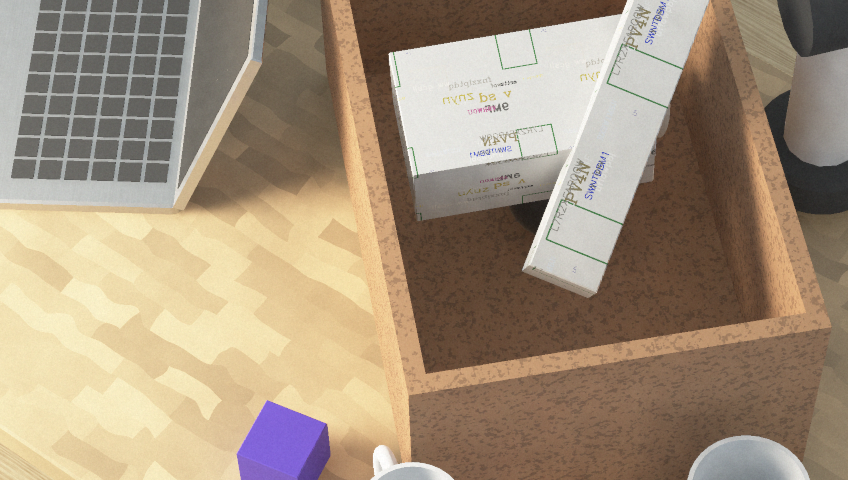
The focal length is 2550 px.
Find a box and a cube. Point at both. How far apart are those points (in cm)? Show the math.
Box: pixel (496, 114), depth ≈ 163.2 cm
Cube: pixel (284, 446), depth ≈ 164.5 cm
Gap across the image ≈ 25.4 cm
Depth gap = 164.5 - 163.2 = 1.3 cm
Straight-line distance = sqrt(gap across the image^2 + depth gap^2) = sqrt(25.4^2 + 1.3^2) = 25.4 cm
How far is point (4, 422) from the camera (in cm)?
171.0
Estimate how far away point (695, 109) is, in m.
1.790
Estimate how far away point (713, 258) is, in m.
1.768
